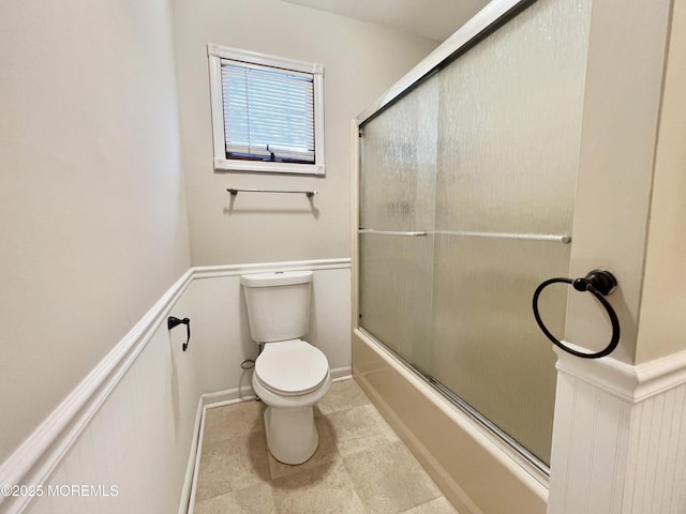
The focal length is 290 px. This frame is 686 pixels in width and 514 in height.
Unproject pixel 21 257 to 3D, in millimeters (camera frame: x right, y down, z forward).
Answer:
(-365, 1, 333)

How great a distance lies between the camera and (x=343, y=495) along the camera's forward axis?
1.19 metres

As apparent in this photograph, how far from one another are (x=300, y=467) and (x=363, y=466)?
286mm

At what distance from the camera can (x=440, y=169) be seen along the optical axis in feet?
4.18

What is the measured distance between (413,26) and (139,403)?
2408 millimetres

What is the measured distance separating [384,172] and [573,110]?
39.6 inches

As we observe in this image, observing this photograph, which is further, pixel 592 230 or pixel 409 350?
pixel 409 350

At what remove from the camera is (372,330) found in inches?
74.9

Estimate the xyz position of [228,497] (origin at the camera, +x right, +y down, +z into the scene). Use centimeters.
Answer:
(-46, 96, 117)

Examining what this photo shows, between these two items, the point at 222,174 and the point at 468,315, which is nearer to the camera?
the point at 468,315

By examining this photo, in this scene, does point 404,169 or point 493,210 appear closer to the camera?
point 493,210

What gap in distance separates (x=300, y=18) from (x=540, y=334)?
2.03 meters

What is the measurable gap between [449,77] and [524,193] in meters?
0.61

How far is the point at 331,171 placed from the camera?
1879mm

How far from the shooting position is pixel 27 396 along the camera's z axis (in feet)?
1.06

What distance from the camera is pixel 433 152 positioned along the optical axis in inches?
51.7

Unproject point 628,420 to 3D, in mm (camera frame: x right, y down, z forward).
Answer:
(532, 304, 544)

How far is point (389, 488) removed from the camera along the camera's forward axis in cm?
121

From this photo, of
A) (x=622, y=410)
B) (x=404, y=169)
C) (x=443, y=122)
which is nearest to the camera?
(x=622, y=410)

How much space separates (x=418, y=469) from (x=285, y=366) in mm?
749

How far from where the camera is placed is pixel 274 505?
3.74 feet

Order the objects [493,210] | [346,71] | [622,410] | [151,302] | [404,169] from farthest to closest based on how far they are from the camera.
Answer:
[346,71], [404,169], [493,210], [151,302], [622,410]

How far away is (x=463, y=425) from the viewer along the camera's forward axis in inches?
43.3
